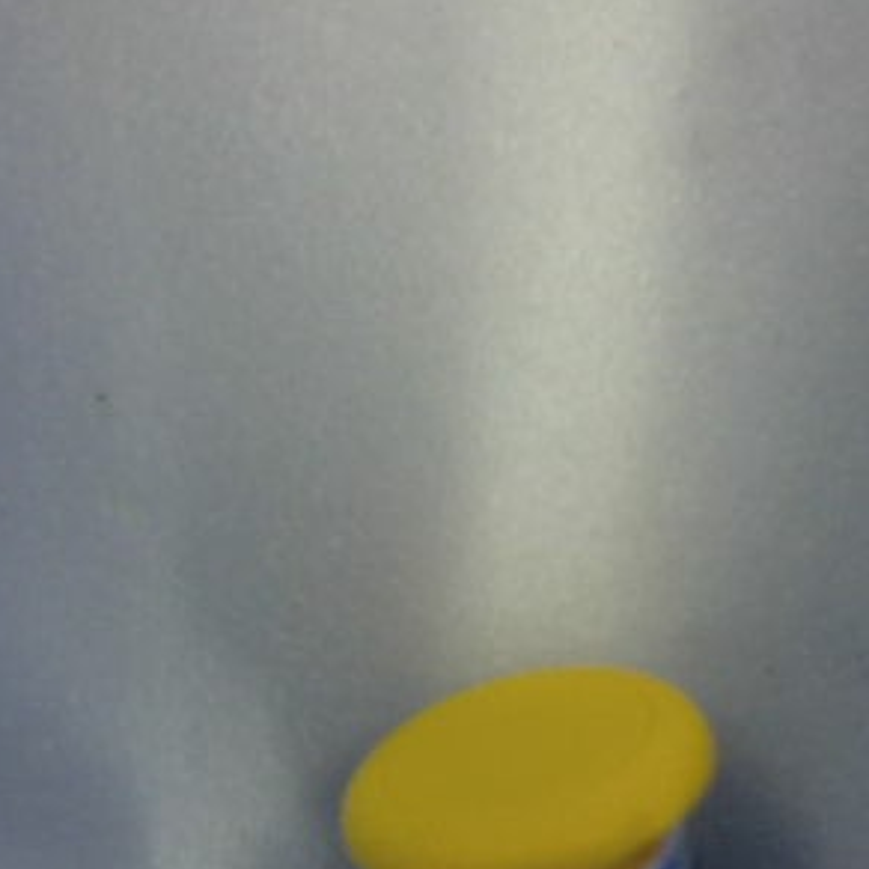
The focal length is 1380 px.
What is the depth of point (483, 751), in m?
0.15
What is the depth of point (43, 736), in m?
0.16
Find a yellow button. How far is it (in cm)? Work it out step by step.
Location: (549, 781)
Edges: (342, 820), (711, 753)
Size in pixels = √((711 − 342)² + (820 − 753)²) = 375 px
True size ≈ 4.1 cm
Depth = focal length × true size ÷ size in pixels = 1380 × 4.1 ÷ 375 = 15.1 cm
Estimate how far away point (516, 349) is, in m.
0.15
